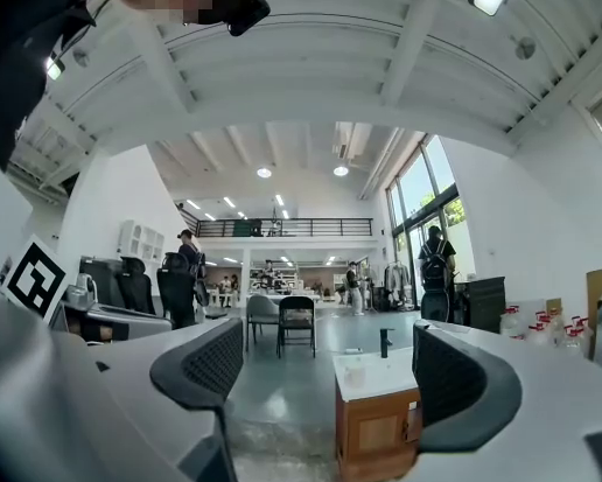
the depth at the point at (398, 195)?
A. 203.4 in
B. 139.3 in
A

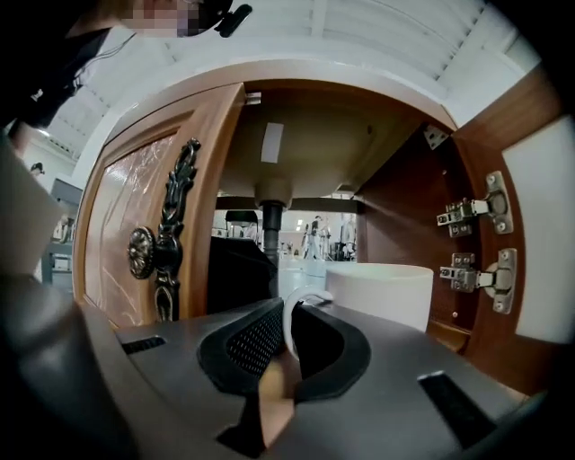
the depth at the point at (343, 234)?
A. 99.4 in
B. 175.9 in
B

